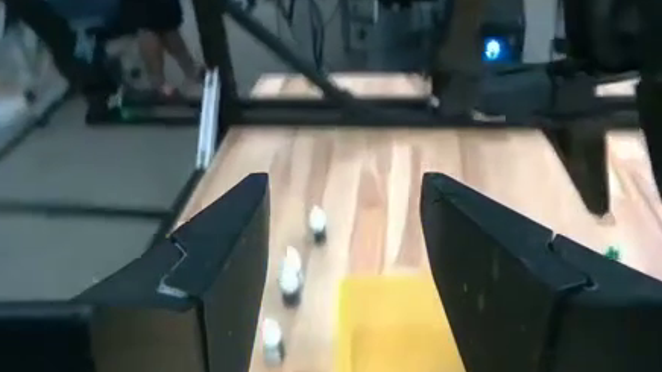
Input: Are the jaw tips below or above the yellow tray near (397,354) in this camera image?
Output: above
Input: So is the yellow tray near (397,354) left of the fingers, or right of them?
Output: right
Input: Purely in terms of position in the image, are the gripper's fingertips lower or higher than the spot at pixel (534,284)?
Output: higher
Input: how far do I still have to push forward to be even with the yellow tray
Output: 260 millimeters
